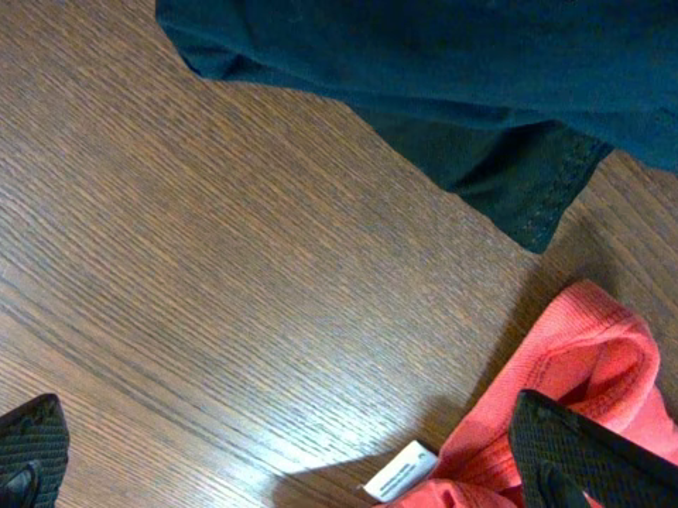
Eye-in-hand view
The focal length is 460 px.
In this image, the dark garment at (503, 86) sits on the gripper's right.
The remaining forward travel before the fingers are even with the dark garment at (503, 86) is 0.04 m.
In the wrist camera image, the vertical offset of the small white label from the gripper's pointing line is 0.10 m down.
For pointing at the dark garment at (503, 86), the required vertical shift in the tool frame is up.
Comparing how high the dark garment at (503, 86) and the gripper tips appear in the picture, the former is higher.
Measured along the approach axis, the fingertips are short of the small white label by 0.07 m.
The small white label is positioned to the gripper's right.
